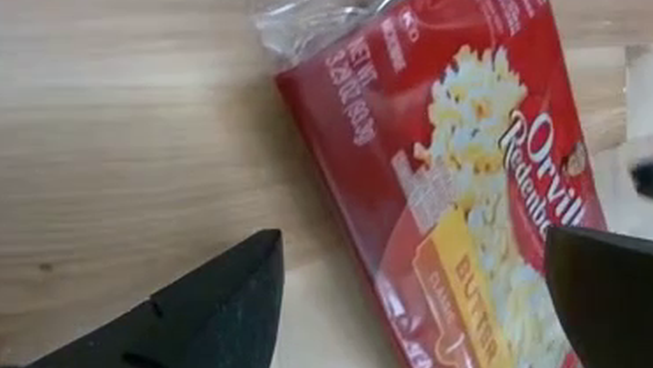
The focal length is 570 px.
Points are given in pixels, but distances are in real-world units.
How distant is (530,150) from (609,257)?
0.300 feet

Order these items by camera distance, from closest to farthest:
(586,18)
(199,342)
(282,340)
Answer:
(199,342)
(282,340)
(586,18)

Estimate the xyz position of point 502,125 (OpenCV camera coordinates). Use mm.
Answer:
(50, -16, 157)

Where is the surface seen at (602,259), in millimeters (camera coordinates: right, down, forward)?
(40, 11, 81)

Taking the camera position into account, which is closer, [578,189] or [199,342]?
[199,342]

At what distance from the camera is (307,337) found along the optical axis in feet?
0.49

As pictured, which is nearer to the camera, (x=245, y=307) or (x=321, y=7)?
(x=245, y=307)

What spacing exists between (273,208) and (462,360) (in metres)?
0.07

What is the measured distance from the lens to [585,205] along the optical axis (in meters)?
0.19

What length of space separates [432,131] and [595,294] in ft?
0.21

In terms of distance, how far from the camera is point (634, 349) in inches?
2.90

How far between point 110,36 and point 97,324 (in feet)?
0.17

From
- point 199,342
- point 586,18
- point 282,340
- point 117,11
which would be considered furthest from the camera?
point 586,18

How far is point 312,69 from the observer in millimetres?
118

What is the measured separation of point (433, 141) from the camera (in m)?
0.14

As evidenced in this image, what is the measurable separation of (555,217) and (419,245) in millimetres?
62

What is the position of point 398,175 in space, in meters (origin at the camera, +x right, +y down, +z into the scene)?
(0.017, -0.002, 0.133)

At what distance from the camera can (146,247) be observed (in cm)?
11.4

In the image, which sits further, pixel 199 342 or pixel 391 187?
pixel 391 187

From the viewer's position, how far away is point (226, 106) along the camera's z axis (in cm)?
12.5

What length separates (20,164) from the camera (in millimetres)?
96

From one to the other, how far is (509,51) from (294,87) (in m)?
0.07

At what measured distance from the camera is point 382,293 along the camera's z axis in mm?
138
